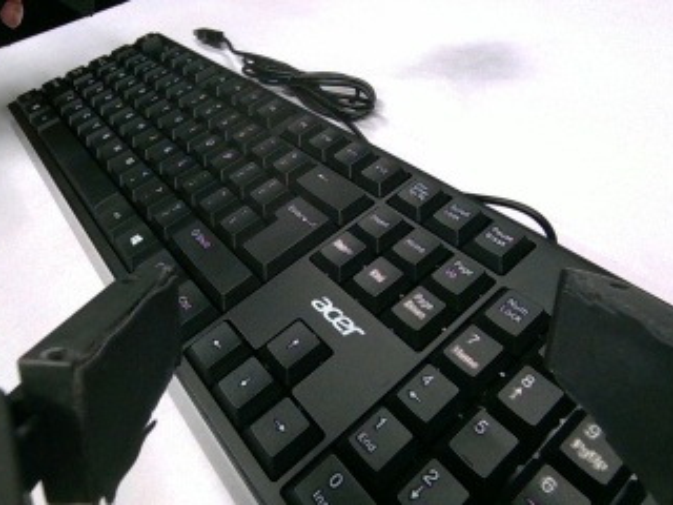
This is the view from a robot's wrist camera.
<question>The point at (137, 333) is how far from the camera?</question>
<answer>about 72 millimetres</answer>
<question>Which is the more faraway one, the point at (1, 114) or the point at (221, 356)?</question>
<answer>the point at (1, 114)</answer>
<question>Tell me the distance from the viewpoint to the point at (514, 344).</question>
<answer>about 138 millimetres</answer>
<question>Camera-to-point at (276, 413) range?</question>
<answer>about 135 millimetres</answer>
